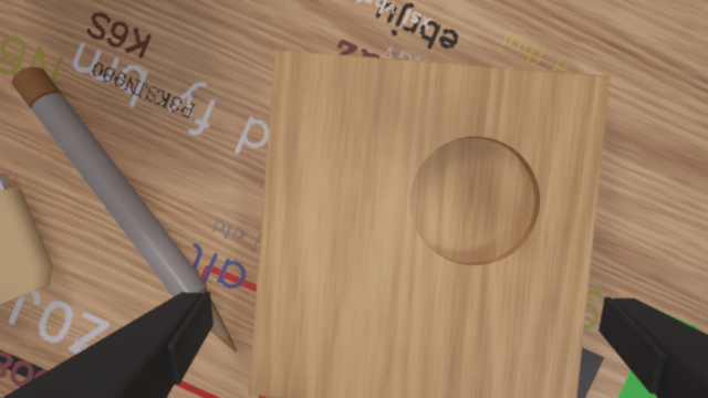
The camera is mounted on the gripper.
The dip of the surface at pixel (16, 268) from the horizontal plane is 0 deg.
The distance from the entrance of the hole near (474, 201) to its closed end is 0.2 inches.
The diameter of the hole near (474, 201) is 1.6 inches.
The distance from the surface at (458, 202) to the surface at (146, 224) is 4.1 inches.
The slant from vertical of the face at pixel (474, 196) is 90 deg.
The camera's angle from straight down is 3 deg.
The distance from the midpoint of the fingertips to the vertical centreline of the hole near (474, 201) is 1.5 inches.
